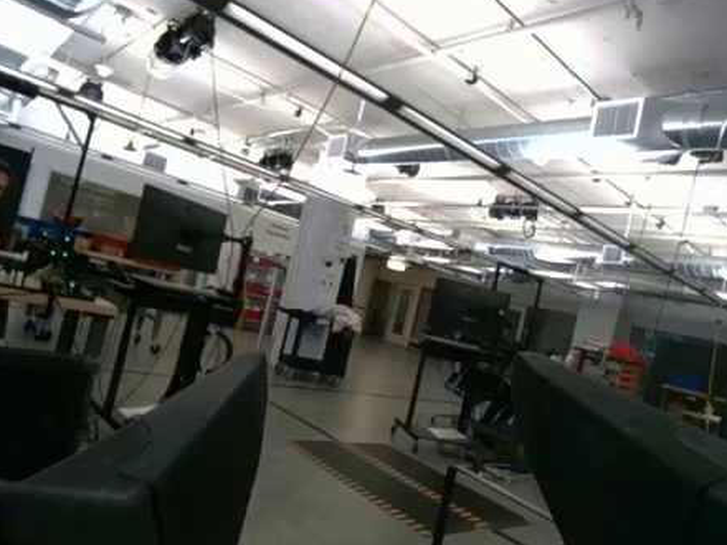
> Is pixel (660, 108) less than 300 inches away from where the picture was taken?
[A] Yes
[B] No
[A] Yes
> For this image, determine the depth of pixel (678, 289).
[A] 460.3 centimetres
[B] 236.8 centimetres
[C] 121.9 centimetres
[A] 460.3 centimetres
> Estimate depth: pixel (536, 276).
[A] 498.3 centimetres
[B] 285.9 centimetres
[A] 498.3 centimetres
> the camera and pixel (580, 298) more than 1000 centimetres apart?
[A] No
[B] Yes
[A] No
